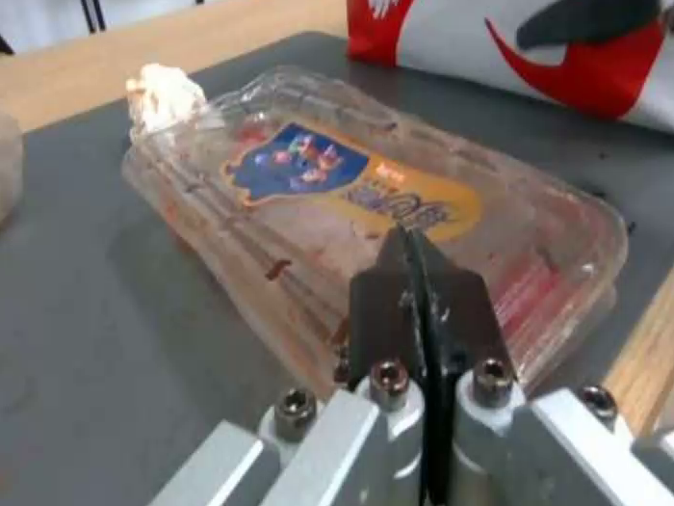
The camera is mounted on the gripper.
> Say the depth of the point at 497,76. Give it in metres.
0.310
> Say the depth of the point at 489,390. Give it in metres.
0.086
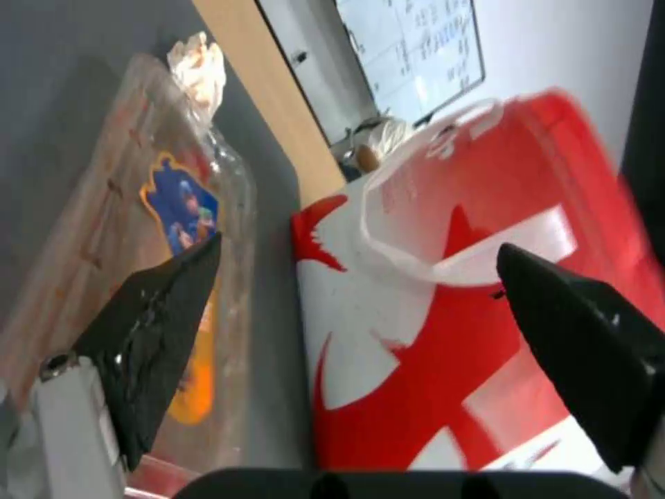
> Say the depth of the point at 525,353. Give it in metres.
0.223
> Say the depth of the point at 330,131. Give it in metres.
3.531
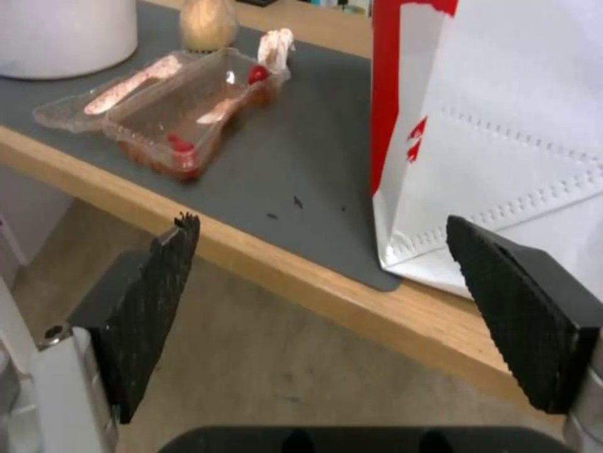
> Say the depth of the point at 31,192. Give it in metres.
1.172
> Say the depth of the point at 507,214. Give it in metres.
0.186
